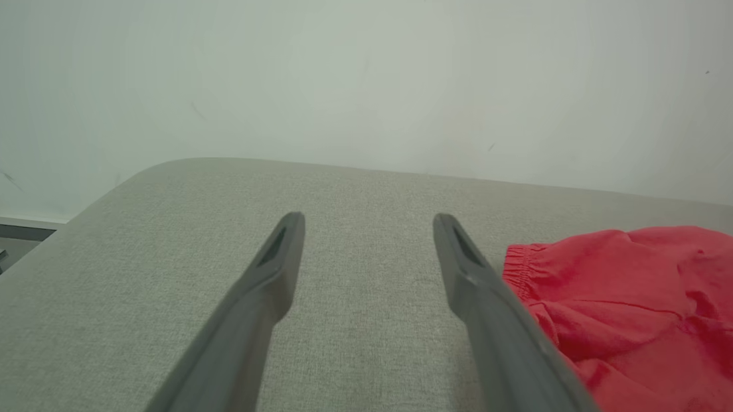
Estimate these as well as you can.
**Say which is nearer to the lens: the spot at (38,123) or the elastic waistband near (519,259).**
elastic waistband near (519,259)

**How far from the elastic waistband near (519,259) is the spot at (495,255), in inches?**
2.1

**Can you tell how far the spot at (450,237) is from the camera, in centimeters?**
9.7

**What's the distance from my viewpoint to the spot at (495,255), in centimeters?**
31.4

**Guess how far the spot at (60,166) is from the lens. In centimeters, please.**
65.1

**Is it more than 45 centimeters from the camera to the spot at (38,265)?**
nope

